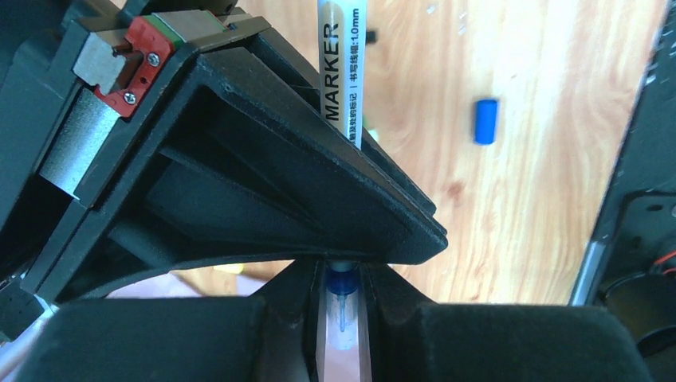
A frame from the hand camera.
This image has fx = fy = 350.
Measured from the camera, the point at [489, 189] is 28.9 centimetres away.
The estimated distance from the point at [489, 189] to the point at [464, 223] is 3.9 centimetres.
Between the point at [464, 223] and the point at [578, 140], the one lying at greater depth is the point at [464, 223].
